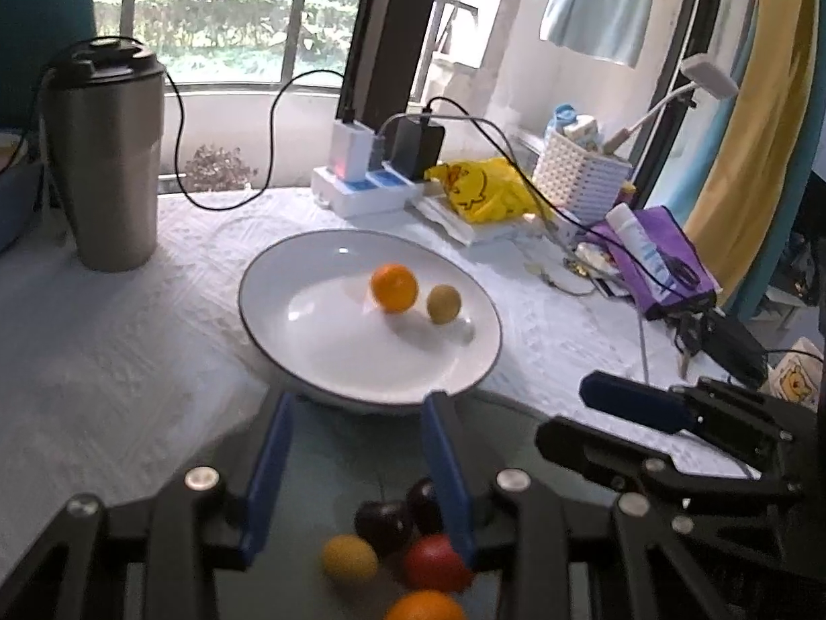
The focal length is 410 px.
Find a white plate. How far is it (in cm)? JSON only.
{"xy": [289, 277], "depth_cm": 29.8}
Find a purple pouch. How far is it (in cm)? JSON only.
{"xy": [667, 234], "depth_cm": 46.0}
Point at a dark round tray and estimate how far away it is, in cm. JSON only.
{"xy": [343, 445], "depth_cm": 21.4}
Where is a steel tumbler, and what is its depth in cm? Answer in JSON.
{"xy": [105, 162], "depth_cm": 22.6}
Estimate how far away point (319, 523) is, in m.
0.177
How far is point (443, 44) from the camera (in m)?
1.866
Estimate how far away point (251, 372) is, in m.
0.243
